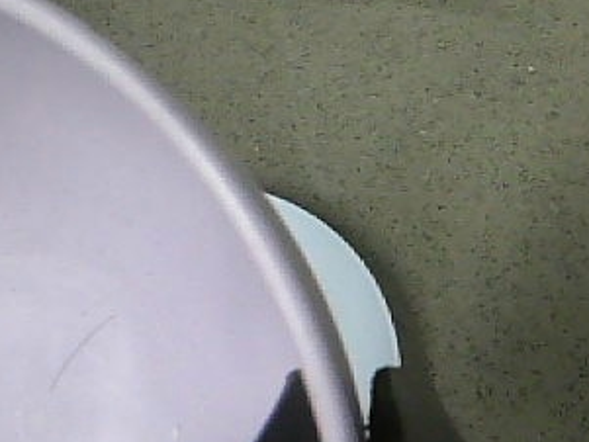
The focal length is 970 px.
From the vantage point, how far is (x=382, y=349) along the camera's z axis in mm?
456

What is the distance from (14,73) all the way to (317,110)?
0.433 metres

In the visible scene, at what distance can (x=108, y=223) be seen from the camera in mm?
153

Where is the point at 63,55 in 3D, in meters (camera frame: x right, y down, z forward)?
(-0.033, -0.023, 0.138)

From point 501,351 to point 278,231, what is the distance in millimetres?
385

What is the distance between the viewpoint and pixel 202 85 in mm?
591

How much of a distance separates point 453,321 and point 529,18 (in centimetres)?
21.9

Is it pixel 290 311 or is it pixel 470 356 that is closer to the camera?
pixel 290 311

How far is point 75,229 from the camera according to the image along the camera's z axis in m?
0.157

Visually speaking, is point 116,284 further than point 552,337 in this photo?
No

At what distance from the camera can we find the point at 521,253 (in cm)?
50.4

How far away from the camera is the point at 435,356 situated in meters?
0.478

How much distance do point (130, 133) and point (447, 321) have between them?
0.366 metres

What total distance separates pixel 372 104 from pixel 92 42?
18.09 inches

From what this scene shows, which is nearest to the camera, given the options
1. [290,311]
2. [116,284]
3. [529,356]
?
[290,311]

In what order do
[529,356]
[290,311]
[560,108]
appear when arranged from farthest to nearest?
[560,108]
[529,356]
[290,311]

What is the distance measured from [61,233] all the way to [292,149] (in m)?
0.403

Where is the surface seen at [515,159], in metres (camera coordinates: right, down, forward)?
(0.125, -0.035, 0.538)

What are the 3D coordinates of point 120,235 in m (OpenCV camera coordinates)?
(-0.027, 0.002, 0.153)

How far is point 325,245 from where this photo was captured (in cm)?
49.0

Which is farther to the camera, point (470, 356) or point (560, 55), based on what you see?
point (560, 55)

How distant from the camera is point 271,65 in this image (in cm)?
59.4

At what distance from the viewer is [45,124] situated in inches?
5.83
